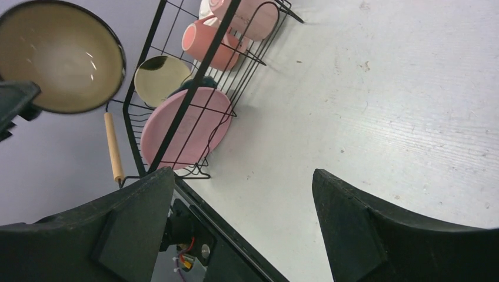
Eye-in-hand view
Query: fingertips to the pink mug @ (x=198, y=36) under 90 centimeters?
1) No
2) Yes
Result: 2
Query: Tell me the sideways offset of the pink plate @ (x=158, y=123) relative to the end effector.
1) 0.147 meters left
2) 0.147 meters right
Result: 1
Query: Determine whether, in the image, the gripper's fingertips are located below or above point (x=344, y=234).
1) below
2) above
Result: 2
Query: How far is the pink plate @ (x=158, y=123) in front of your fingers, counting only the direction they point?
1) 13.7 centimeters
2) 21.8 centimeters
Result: 2
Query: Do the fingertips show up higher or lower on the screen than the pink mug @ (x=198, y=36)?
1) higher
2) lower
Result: 2
